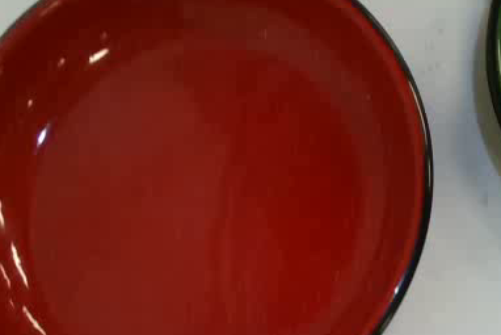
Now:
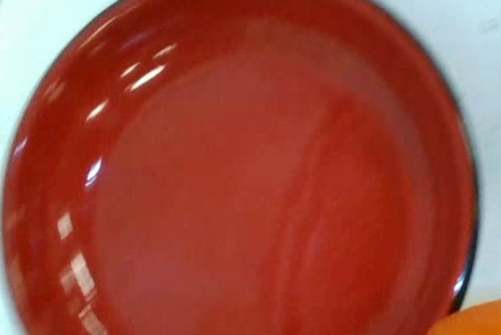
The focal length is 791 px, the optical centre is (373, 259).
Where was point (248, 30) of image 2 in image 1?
[168, 16]
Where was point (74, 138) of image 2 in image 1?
[0, 147]
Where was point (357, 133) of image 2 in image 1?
[292, 96]
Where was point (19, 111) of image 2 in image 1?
out of view
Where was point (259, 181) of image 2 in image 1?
[200, 160]
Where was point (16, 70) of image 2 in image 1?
out of view
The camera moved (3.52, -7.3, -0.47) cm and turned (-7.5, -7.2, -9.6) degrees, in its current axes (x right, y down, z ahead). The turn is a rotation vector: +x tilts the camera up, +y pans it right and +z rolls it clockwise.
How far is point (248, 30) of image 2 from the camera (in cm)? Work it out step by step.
In image 1: (168, 16)
Lens distortion: small
Without the rotation = (168, 16) rotated by (7.5, 7.2, 9.6) degrees = (316, -120)
Shift in y = -120 - 30 = -150 px
Pixels from centre = -120 - 259 = -379 px
Depth = (focal length · move down - pixels from centre · move ahead) / shift = (791 · (-7.3) - (-379) · (-0.47)) / (-150) = (-5774.3 - 178.13) / (-150) = -5952.43 / (-150) = 39.7 cm
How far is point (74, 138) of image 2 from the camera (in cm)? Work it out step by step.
In image 1: (0, 147)
Lens distortion: too large to triangulate
Depth by eye ≈ 41.7 cm
